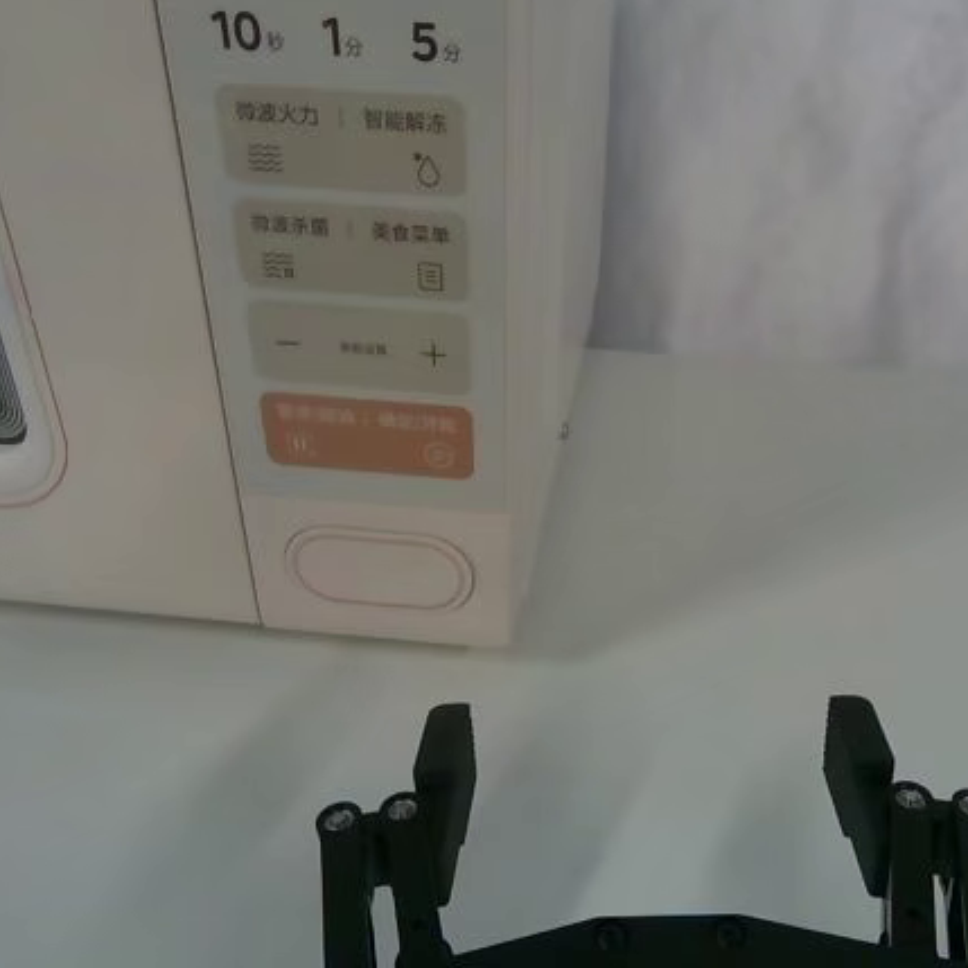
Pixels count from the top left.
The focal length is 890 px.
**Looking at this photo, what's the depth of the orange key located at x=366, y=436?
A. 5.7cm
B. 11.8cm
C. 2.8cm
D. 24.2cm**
D

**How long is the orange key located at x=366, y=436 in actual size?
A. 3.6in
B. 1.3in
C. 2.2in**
C

